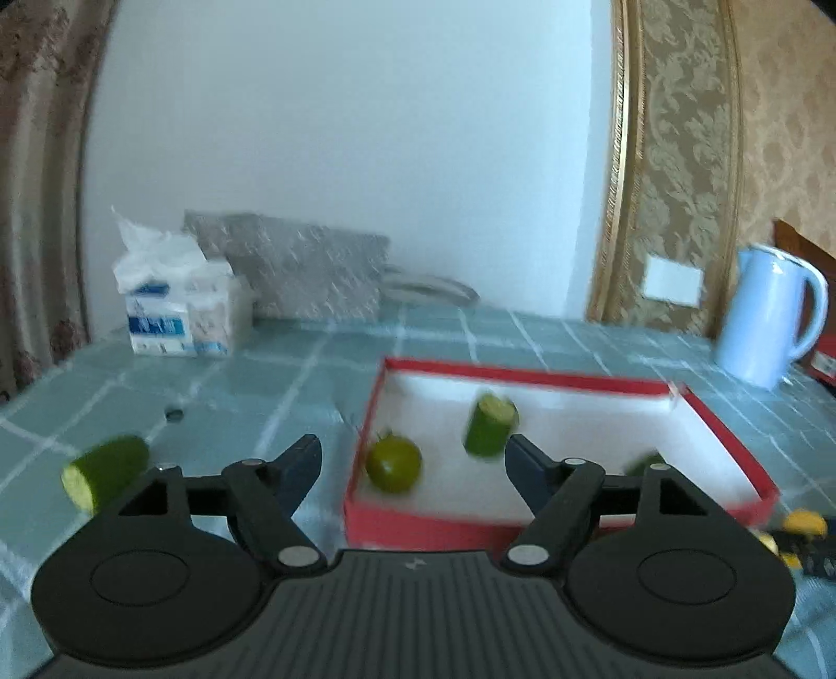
Measured from the camera, the cucumber stub at pixel (x=495, y=418) is 26.4 centimetres away.
Seen from the camera, the red box at pixel (x=379, y=519) lies at a depth of 18.0 centimetres.
In camera coordinates, the green round fruit at pixel (x=393, y=460) has a depth of 22.5 centimetres.
